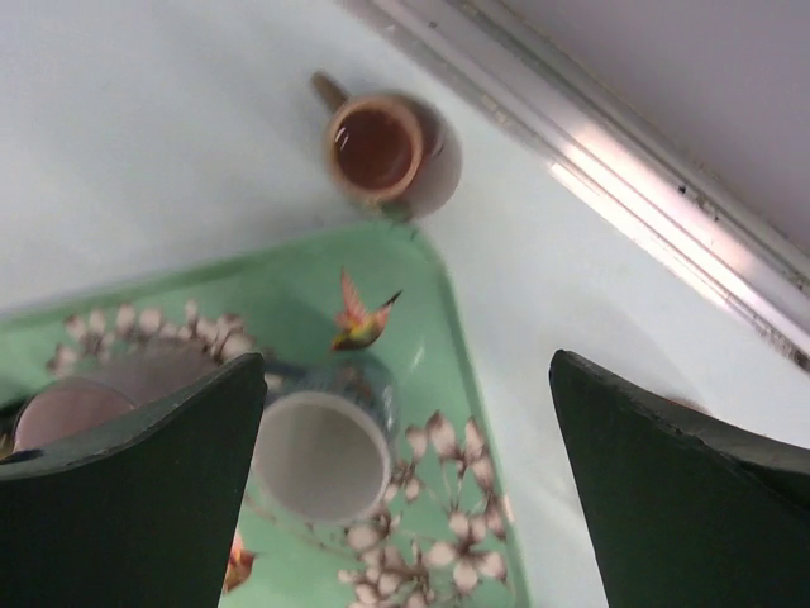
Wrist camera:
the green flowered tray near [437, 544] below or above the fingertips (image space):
below
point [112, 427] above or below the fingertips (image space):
below
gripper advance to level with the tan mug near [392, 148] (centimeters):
9.7
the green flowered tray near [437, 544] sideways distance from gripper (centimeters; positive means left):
-1.9
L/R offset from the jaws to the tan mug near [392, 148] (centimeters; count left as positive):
0.6
